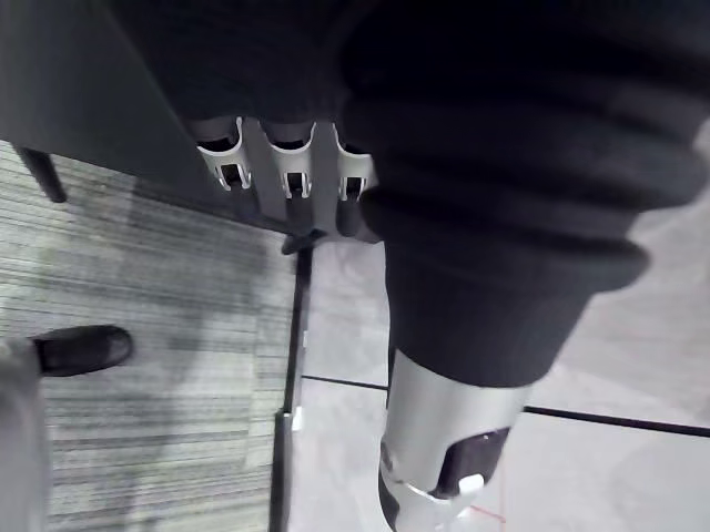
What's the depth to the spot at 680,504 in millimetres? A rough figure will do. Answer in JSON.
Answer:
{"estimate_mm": 214}
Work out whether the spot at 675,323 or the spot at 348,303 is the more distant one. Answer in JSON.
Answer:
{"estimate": "spot at 348,303"}
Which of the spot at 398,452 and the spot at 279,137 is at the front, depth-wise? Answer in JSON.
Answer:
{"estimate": "spot at 398,452"}
